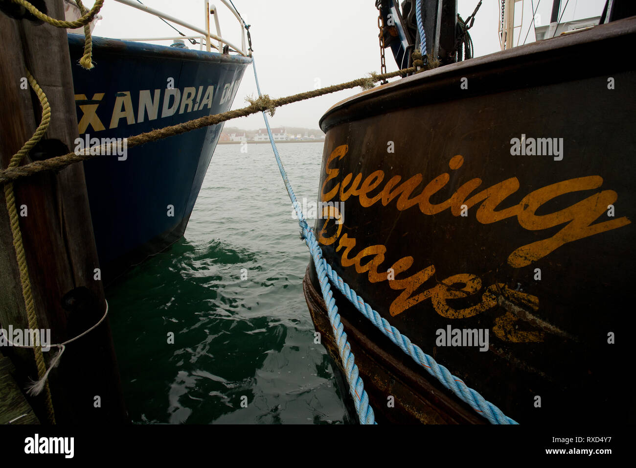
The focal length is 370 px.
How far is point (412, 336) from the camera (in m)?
2.054
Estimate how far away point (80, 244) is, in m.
2.321
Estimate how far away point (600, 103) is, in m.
1.562
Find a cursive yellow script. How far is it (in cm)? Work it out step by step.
Pixel: (489, 203)
Opposite edges: (326, 180), (626, 223)
Size in the image = sqrt((626 - 326)^2 + (223 - 180)^2) = 303 px
Physical size ≈ 141.6 cm
Depth = focal length * physical size / size in the image = 370 * 141.6 / 303 = 172.9 cm
